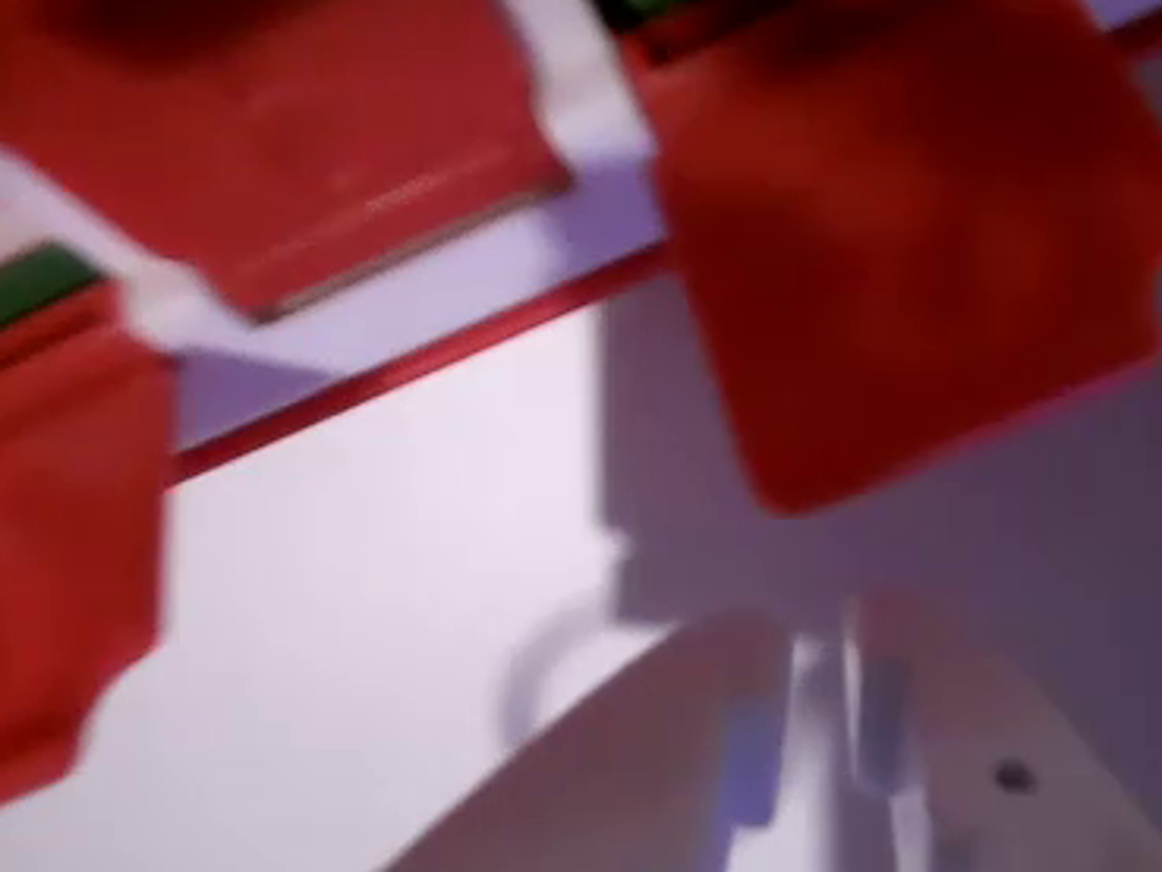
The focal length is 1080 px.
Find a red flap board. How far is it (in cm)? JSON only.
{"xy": [924, 184], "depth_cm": 6.3}
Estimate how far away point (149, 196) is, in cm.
6.7
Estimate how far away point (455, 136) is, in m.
0.070
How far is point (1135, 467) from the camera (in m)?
0.102
